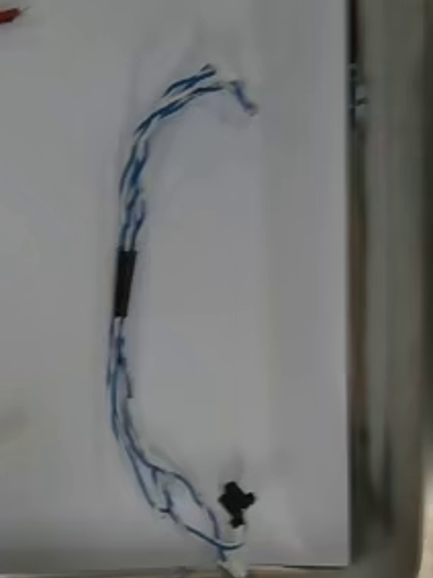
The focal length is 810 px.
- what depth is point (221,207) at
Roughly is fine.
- around 231 mm
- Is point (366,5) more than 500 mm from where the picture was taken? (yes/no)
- no
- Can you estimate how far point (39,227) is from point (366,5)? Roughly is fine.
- around 106 mm
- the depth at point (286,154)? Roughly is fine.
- around 229 mm
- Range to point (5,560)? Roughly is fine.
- around 252 mm
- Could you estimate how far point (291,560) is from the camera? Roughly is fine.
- around 253 mm
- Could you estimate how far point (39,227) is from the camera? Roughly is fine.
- around 230 mm
